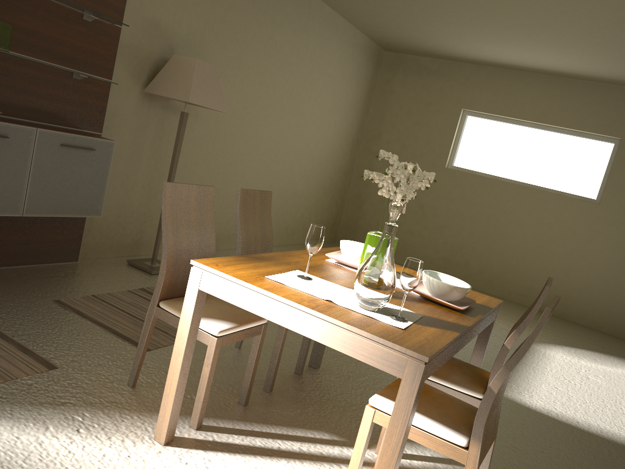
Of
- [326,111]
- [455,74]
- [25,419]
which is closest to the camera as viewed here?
[25,419]

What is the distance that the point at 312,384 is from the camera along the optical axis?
319 centimetres

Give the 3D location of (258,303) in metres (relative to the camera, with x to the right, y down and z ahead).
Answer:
(-0.20, 0.26, 2.00)

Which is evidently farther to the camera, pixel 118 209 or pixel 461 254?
pixel 461 254

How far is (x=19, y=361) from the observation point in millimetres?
2606

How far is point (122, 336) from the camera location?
318cm

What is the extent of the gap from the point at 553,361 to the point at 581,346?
1.09 m

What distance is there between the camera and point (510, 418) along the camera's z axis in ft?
11.2

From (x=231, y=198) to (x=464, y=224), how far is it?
3477mm

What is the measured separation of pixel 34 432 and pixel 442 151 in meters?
6.63

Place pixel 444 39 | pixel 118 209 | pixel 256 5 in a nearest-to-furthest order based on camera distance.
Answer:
pixel 118 209, pixel 256 5, pixel 444 39

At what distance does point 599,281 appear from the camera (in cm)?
682

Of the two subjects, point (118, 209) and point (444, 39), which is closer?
point (118, 209)

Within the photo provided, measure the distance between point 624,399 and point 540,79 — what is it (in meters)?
4.36

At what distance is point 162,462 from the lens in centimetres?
213

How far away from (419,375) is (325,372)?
1.77 metres

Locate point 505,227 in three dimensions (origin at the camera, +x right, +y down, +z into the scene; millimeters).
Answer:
(2612, -95, 7342)

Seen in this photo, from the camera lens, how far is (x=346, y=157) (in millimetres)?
8012

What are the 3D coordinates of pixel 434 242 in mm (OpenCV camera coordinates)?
(1757, 119, 7812)

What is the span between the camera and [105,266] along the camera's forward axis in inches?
173

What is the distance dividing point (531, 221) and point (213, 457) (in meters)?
6.04

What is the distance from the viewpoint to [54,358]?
107 inches
